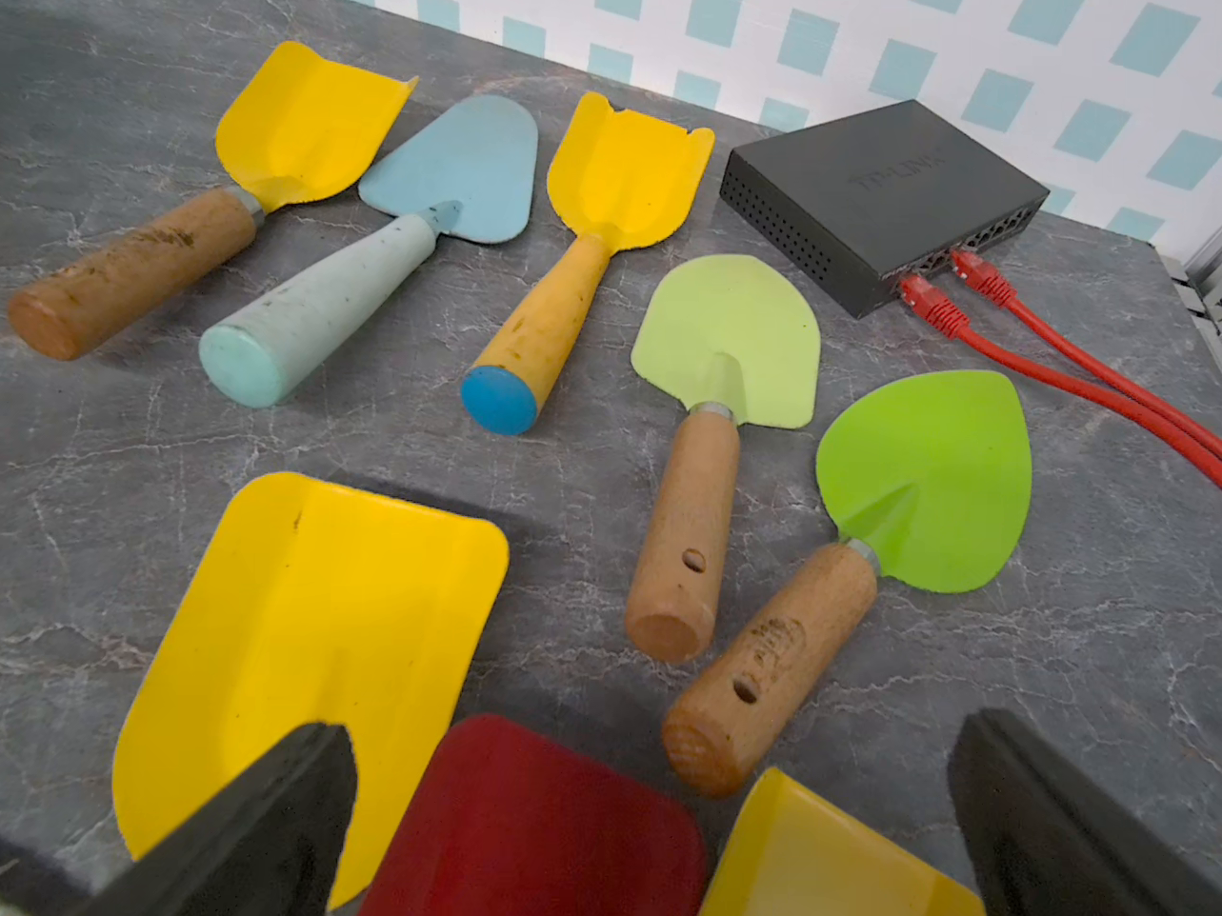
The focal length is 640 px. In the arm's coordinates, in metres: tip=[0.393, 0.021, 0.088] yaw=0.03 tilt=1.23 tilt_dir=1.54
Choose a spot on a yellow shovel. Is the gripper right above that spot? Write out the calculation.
Yellow shovel: at (300, 131)
Going straight down, the gripper lands at: (601, 862)
Error right in the picture ≈ -0.157 m
Error up in the picture ≈ 0.258 m
Picture right, in the arm's axes = (cos(yaw), sin(yaw)) = (cos(0.03), sin(0.03)) = (1.000, 0.030)
Picture up, in the arm's axes = (-sin(yaw), cos(yaw)) = (-0.030, 1.000)
Move = error right · picture right + error up · picture up = -0.157 · (1.000, 0.030) + 0.258 · (-0.030, 1.000) = (-0.165, 0.253) m
New position = tip + move = (0.393, 0.021) + (-0.165, 0.253) = (0.228, 0.274) m
Length of the move = √((-0.165)² + 0.253²) = 0.302 m
Lined up (within 0.02 m)? 0.302 ≥ 0.02, so no
